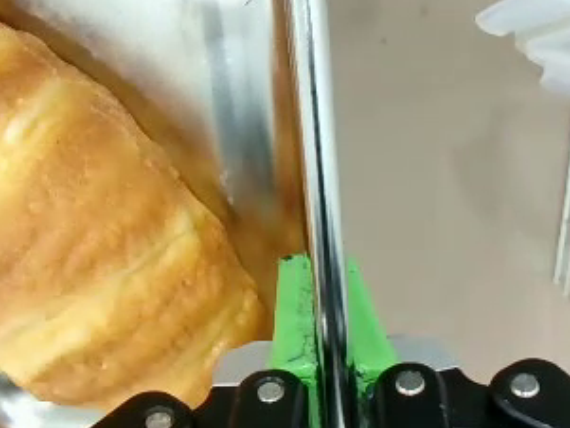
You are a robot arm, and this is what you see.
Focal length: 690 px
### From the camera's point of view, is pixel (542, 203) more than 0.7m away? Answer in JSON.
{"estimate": false}

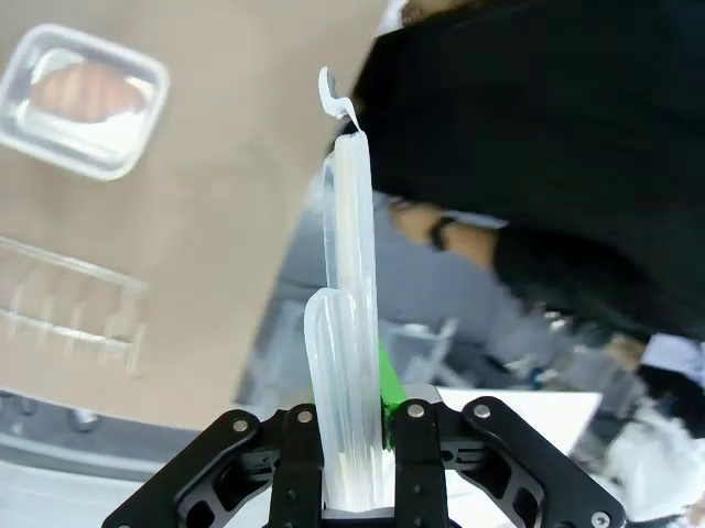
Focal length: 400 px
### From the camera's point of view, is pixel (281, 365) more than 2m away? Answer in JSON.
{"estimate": false}

